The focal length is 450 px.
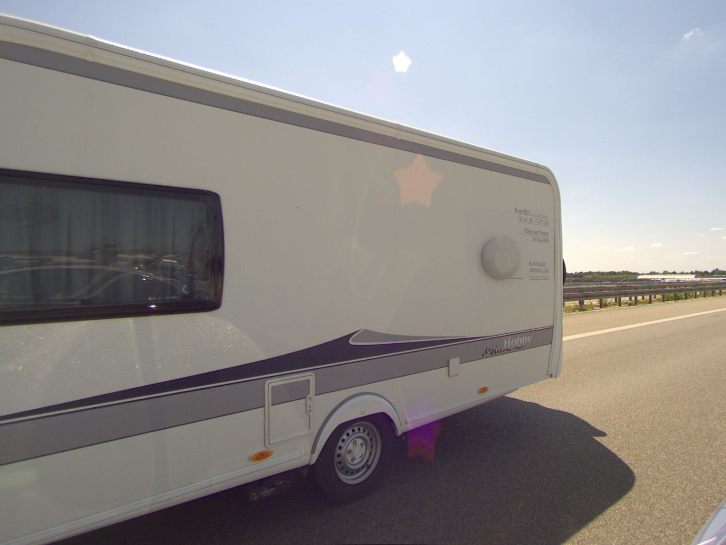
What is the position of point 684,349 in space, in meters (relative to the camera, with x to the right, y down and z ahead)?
(6.27, 1.44, 8.47)

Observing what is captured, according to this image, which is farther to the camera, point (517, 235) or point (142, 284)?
point (517, 235)

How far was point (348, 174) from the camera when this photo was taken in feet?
9.51

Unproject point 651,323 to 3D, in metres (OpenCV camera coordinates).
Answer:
(8.40, 1.44, 12.74)

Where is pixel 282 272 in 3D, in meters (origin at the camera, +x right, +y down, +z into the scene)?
(-0.48, 0.00, 2.75)

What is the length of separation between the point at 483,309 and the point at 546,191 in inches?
57.8

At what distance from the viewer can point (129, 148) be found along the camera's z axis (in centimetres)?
215

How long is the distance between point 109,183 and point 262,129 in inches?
33.1

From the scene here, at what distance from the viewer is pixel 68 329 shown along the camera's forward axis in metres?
1.98

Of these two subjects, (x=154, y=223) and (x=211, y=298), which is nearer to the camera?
(x=154, y=223)

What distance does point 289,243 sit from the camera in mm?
2768

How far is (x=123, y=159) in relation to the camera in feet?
7.01

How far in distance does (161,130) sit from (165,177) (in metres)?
0.22

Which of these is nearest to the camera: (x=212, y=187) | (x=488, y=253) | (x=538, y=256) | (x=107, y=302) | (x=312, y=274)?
(x=107, y=302)

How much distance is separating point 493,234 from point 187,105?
2633 millimetres

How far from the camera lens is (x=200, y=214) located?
244 cm

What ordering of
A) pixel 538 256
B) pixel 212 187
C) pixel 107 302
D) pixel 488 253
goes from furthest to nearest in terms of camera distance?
pixel 538 256
pixel 488 253
pixel 212 187
pixel 107 302

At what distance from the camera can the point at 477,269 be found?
148 inches

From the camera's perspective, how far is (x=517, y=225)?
4.03 metres

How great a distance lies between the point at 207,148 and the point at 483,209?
235cm

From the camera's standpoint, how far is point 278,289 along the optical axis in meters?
2.78

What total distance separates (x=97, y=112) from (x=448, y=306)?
2.55 meters
